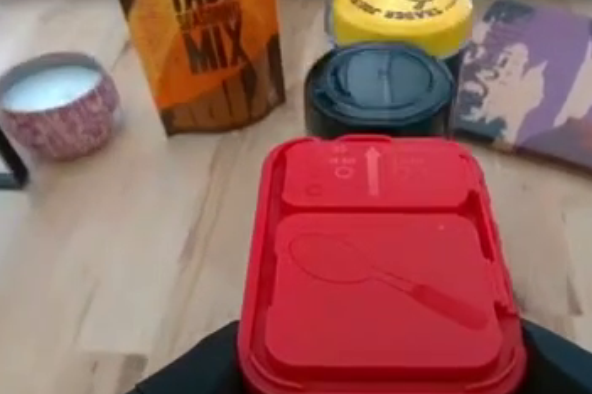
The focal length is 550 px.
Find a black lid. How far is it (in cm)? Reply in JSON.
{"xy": [382, 85], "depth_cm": 15.7}
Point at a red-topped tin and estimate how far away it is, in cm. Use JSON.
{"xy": [382, 354], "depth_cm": 8.4}
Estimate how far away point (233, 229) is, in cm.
26.5
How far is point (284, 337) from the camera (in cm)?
8.7
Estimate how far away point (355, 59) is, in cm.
16.5
